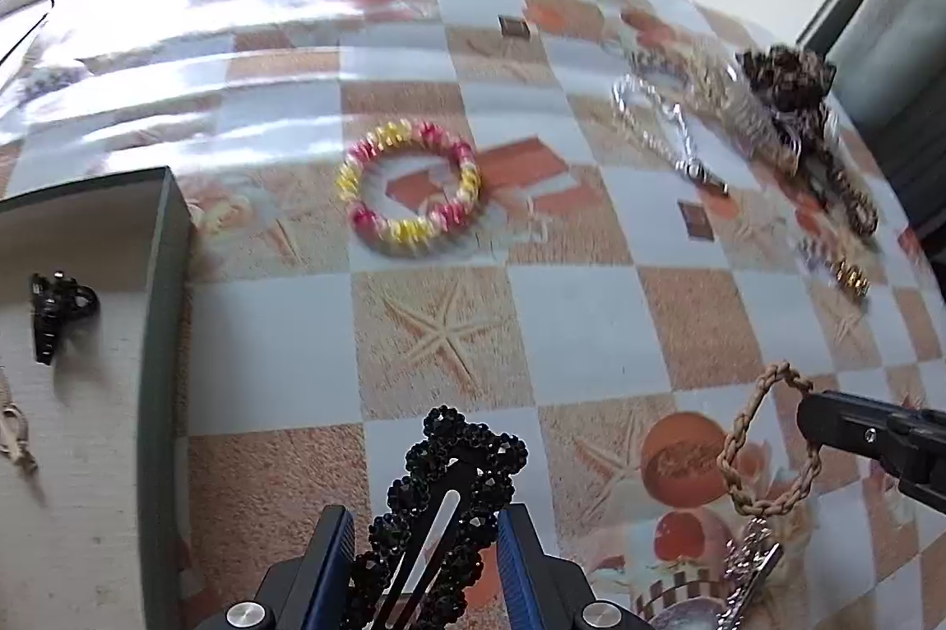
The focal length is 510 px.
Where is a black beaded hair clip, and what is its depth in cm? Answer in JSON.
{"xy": [462, 459], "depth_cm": 12.5}
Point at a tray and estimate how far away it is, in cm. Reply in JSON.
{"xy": [70, 552], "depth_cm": 14.9}
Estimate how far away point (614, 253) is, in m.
0.225
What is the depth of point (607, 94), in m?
0.268
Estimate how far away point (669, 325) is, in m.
0.216
